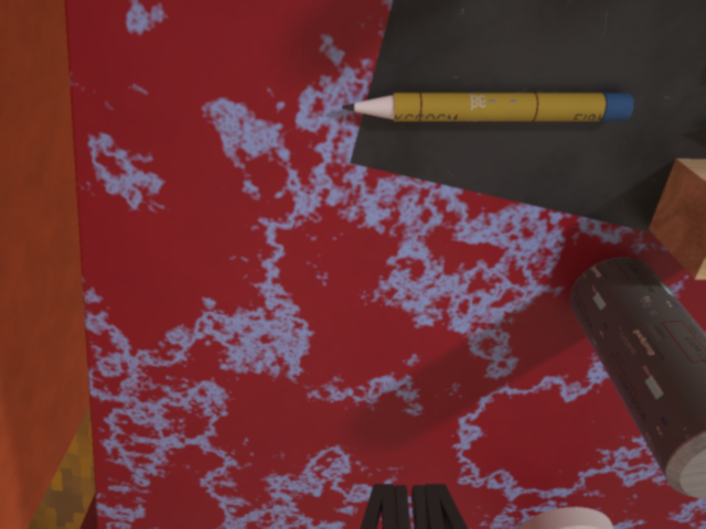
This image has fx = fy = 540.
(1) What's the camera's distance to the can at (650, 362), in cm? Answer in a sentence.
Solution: From where the picture was taken, the can at (650, 362) is about 26.7 cm away.
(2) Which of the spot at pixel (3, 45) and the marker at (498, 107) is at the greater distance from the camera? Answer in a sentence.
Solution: Between the spot at pixel (3, 45) and the marker at (498, 107), the object deeper in the scene is the spot at pixel (3, 45).
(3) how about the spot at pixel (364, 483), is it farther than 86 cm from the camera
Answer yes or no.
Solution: no
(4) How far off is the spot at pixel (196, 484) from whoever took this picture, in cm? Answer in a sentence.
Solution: From where the picture was taken, the spot at pixel (196, 484) is about 45.8 cm away.
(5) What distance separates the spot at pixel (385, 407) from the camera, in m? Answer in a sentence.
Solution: Seen from the camera, the spot at pixel (385, 407) lies at a depth of 0.408 m.
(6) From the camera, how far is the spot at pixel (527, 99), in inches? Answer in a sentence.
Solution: The spot at pixel (527, 99) sits 10.6 in from the camera.
